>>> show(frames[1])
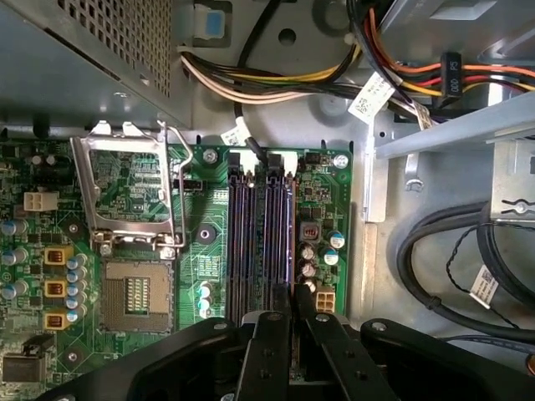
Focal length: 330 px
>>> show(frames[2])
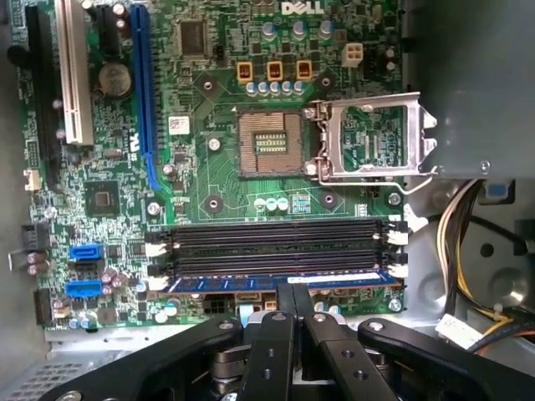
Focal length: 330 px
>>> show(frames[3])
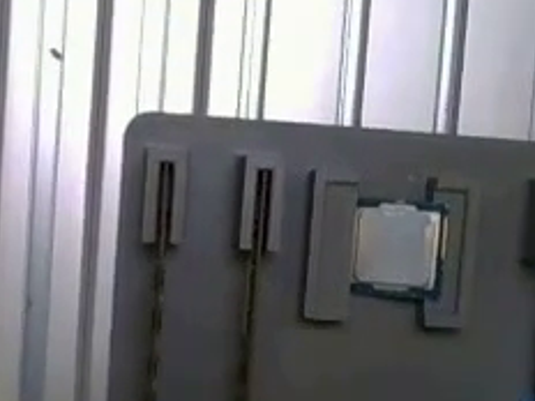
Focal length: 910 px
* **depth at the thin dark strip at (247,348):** 14 inches
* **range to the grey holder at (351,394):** 14 inches
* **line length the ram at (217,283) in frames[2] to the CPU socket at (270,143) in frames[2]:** 4 inches
